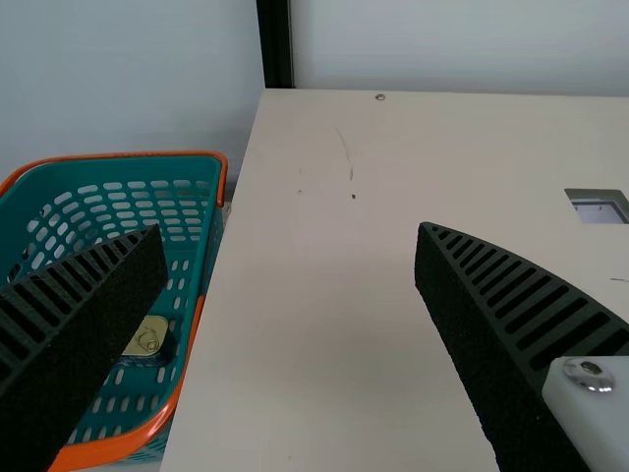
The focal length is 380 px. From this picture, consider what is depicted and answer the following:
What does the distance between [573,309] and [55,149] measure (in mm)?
848

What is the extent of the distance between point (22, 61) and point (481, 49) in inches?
27.33

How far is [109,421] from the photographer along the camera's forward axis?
46.2cm

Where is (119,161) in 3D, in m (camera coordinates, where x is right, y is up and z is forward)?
(-0.267, 0.093, 0.522)

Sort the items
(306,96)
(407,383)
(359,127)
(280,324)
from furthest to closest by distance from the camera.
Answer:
(306,96) → (359,127) → (280,324) → (407,383)

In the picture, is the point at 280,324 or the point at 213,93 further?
the point at 213,93

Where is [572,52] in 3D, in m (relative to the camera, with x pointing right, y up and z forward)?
(0.365, 0.251, 0.537)

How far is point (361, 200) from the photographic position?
1.321 feet

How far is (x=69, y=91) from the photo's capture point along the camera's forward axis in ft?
2.048

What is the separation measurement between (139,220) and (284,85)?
0.994ft

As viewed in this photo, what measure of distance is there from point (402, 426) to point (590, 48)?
1.884 ft

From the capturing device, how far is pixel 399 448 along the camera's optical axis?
0.251 meters

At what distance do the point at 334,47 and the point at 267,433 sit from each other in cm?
50.1

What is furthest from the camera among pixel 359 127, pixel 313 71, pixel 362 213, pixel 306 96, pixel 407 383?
pixel 313 71

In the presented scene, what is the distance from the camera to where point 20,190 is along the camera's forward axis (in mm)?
464

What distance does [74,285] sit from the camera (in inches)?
3.62

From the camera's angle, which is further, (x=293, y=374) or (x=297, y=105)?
(x=297, y=105)

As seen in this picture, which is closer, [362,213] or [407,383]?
[407,383]

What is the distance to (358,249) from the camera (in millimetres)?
359

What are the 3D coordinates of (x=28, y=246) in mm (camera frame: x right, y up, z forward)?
(-356, -20, 470)

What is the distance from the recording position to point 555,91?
22.63 inches

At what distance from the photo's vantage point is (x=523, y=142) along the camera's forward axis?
469 millimetres

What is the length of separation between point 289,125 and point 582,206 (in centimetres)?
34.5
